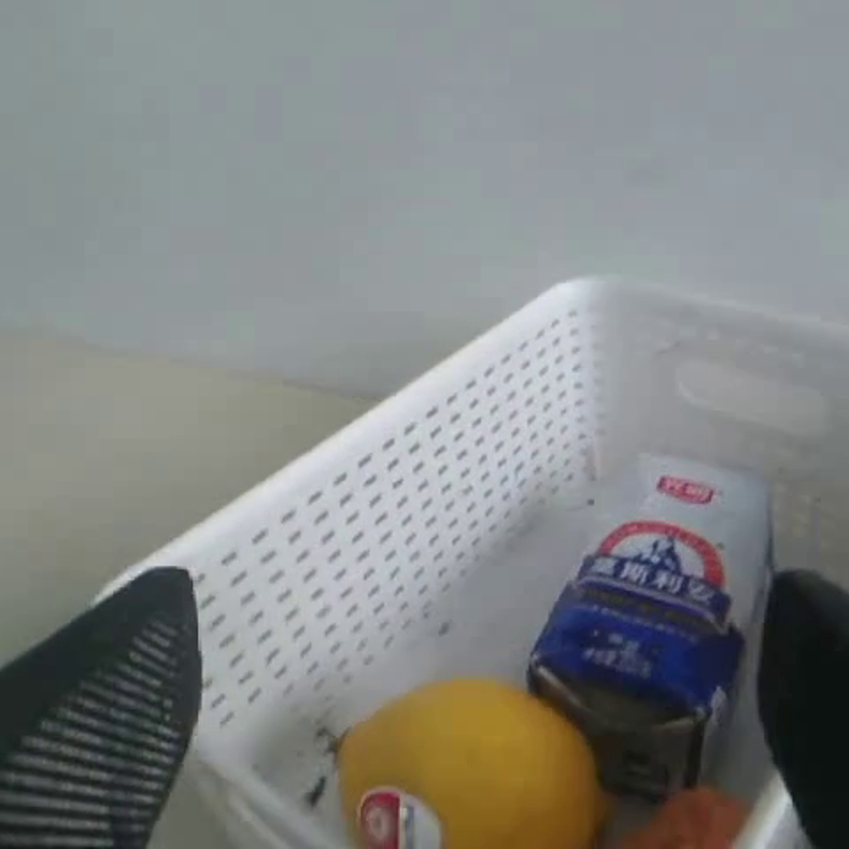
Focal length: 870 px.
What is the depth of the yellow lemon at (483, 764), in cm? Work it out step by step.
Actual size: about 6.2 cm
Edge pixels: (338, 764), (593, 764)
Apparent size = 593 - 338 = 255 px
Distance from the camera = focal length * actual size / apparent size = 870 * 6.2 / 255 = 21.2 cm
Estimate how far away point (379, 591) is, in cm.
27.3
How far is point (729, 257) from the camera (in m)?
0.314
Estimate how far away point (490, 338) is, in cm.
28.8
